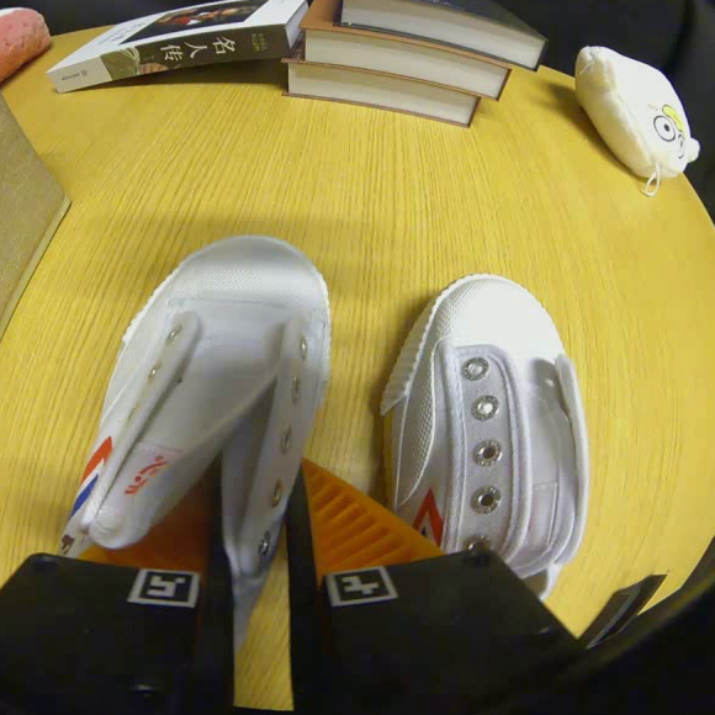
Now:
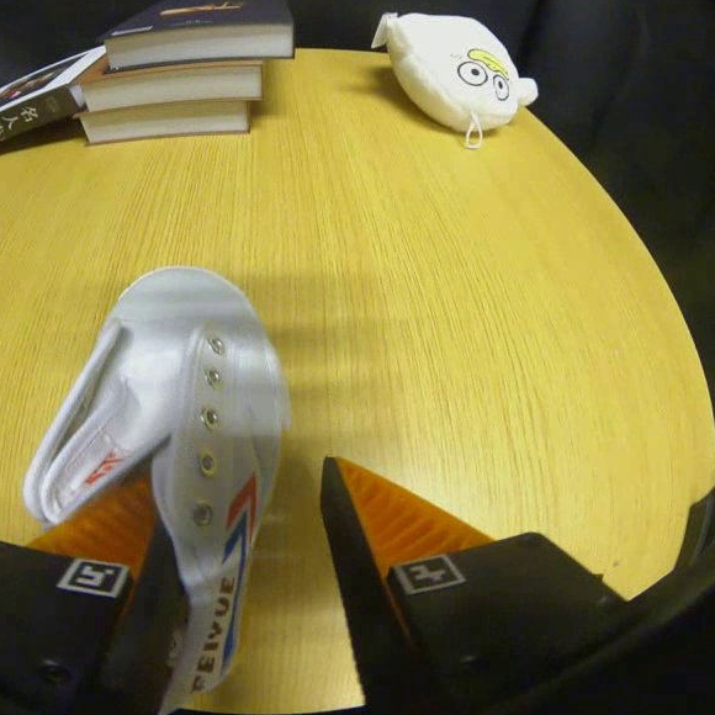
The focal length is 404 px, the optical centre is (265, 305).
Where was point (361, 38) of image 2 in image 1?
hidden
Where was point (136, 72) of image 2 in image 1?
[372, 33]
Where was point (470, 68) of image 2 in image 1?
[663, 122]
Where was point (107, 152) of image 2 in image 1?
[313, 109]
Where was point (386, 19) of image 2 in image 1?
[592, 51]
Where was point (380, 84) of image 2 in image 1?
[560, 103]
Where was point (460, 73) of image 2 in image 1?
[655, 125]
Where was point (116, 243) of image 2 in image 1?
[358, 222]
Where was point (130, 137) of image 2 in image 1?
[340, 98]
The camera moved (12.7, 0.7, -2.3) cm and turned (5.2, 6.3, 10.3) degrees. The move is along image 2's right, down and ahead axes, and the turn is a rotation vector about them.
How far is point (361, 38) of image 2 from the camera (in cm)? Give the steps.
In image 1: hidden, so can't triangulate
Depth by eye ≈ 58.5 cm
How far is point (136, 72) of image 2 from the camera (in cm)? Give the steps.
In image 1: (372, 33)
Lens distortion: too large to triangulate
Depth by eye ≈ 27.8 cm
